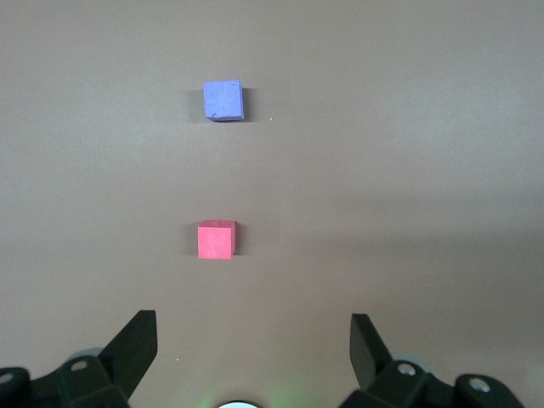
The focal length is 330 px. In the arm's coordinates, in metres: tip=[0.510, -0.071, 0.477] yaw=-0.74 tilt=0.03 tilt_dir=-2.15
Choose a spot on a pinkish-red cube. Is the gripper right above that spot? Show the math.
Pinkish-red cube: pixel (216, 240)
Spot straight below the gripper: (268, 210)
Error right in the picture ≈ -0.094 m
Error up in the picture ≈ -0.045 m
Picture right, in the arm's axes = (cos(yaw), sin(yaw)) = (cos(-0.74), sin(-0.74)) = (0.738, -0.674)
Picture up, in the arm's axes = (-sin(yaw), cos(yaw)) = (0.674, 0.738)
Move = error right × picture right + error up × picture up = -0.094 × (0.738, -0.674) + (-0.045) × (0.674, 0.738) = (-0.100, 0.030) m
Goal = tip + move = (0.510, -0.071) + (-0.100, 0.030) = (0.410, -0.041) m
Length of the move = √((-0.100)² + 0.030²) = 0.104 m
Lined up (within 0.02 m)? 0.104 ≥ 0.02, so no
